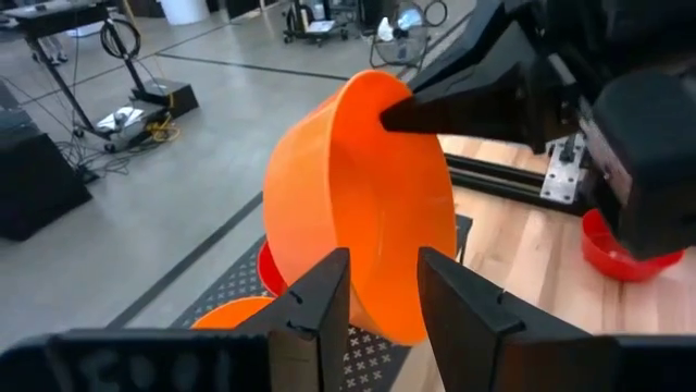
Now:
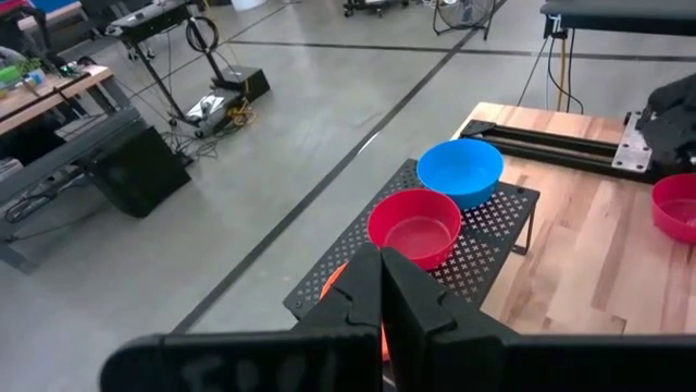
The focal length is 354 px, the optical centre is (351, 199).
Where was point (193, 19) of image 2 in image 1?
[110, 20]
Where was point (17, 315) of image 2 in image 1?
out of view
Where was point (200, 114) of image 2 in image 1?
[113, 126]
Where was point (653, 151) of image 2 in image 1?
[578, 183]
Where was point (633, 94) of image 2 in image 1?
hidden
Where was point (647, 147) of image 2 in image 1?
[573, 178]
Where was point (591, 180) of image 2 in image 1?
[519, 210]
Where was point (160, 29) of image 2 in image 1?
[68, 27]
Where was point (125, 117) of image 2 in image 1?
[8, 120]
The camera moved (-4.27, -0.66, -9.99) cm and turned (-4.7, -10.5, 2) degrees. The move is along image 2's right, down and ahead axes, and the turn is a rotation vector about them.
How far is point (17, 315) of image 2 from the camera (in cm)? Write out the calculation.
In image 1: out of view, so can't triangulate
Depth by eye ≈ 207.1 cm
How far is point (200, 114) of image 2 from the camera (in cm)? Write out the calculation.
In image 1: (113, 126)
Lens distortion: small
With the camera's turn undone = (113, 126) rotated by (4.7, 10.5, -2) degrees = (192, 110)
Disparity in x = 192 - 200 = -8 px, too small to triangulate
Depth by eye ≈ 307.9 cm
